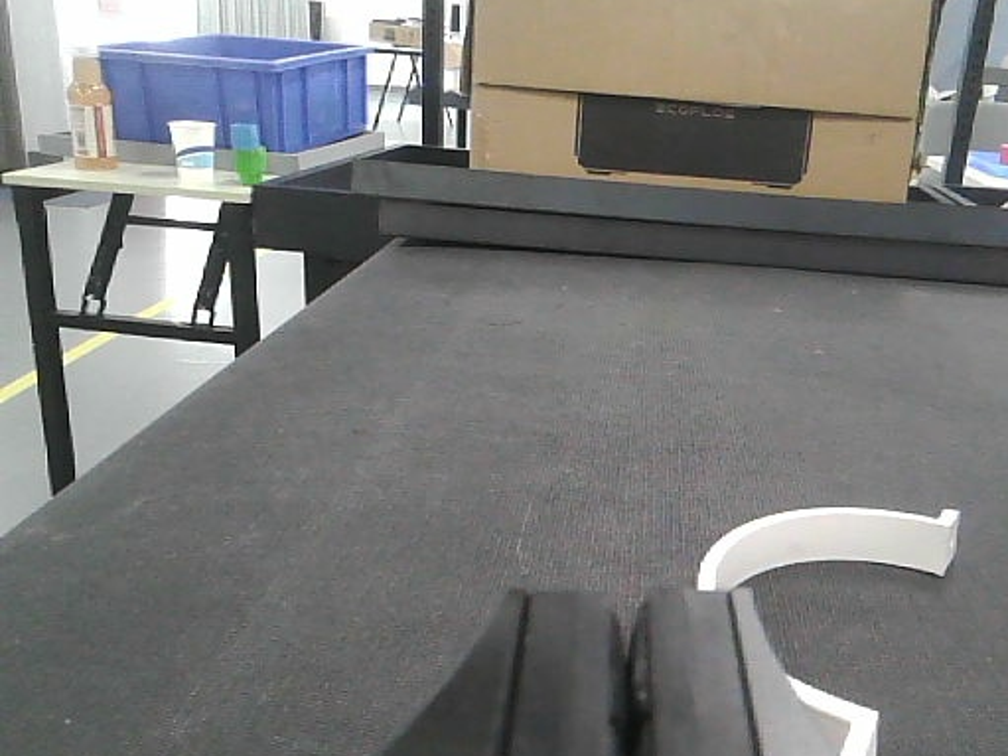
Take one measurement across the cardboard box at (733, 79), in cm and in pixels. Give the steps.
Real size ≈ 44.6 cm
Endpoints: (471, 60), (918, 94)
Size in the image = sqrt((918 - 471)^2 + (94 - 60)^2) = 448 px
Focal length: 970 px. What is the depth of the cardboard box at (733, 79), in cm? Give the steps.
Distance = focal length * real size / size in the image = 970 * 44.6 / 448 = 96.6 cm
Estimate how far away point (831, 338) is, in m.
0.789
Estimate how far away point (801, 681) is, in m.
0.339
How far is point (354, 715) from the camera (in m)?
0.334
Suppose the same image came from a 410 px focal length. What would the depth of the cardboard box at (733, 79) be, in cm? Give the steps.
Distance = focal length * real size / size in the image = 410 * 44.6 / 448 = 40.8 cm
